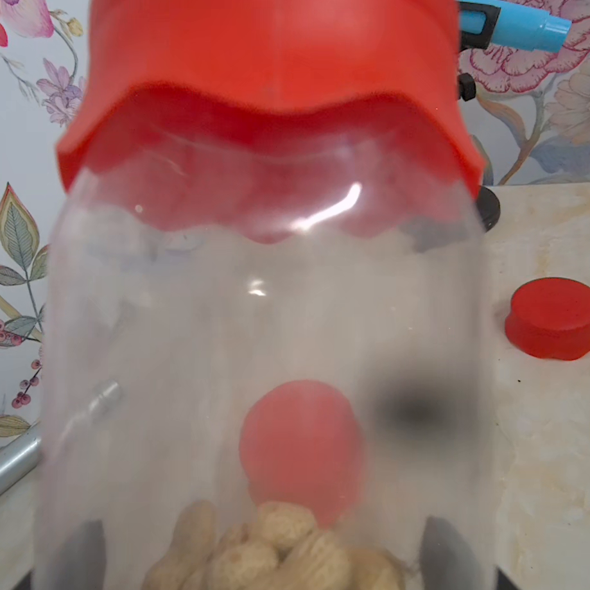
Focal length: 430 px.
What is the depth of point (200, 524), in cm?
7.5
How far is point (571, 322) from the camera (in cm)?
35.0
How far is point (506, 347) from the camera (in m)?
0.387
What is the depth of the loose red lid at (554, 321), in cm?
37.7
